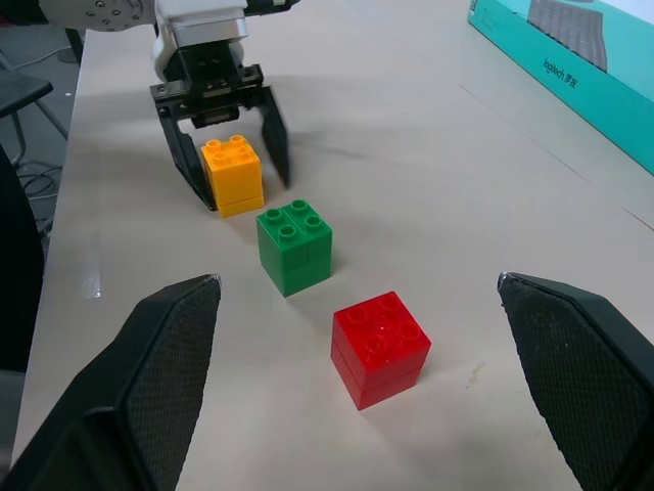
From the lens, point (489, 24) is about 52.5 centimetres away.
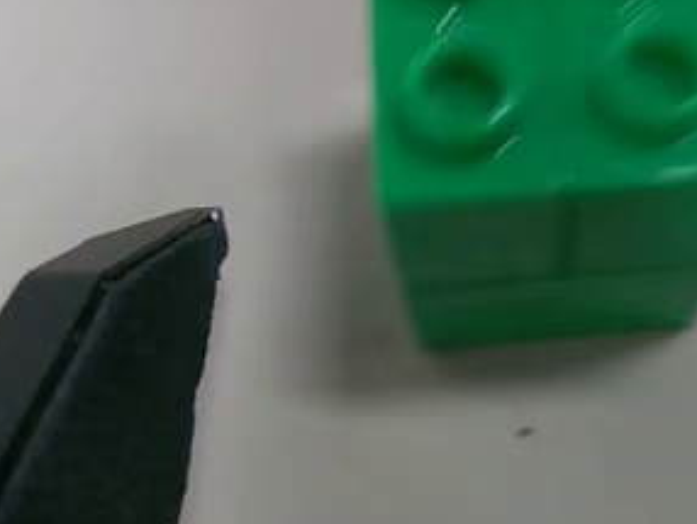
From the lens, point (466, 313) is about 10.0 centimetres away.
